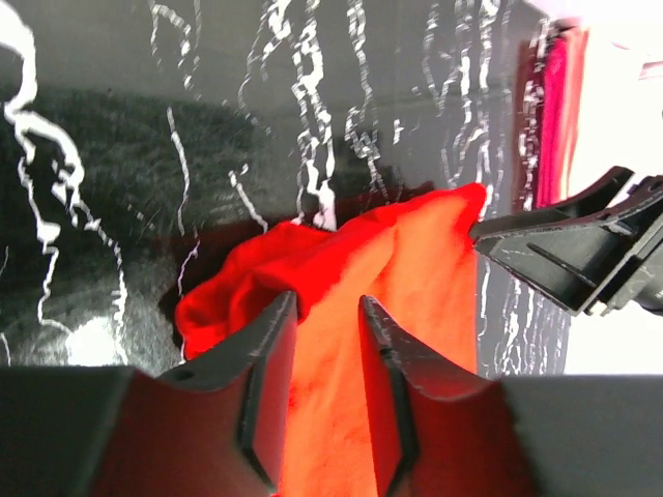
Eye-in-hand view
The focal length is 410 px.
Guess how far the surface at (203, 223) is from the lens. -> Approximately 18.9 cm.
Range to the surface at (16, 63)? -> Looks like 13.3 cm.
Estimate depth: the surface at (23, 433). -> 3.0 cm, roughly.
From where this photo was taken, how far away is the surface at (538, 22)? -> Depth: 41.6 cm.
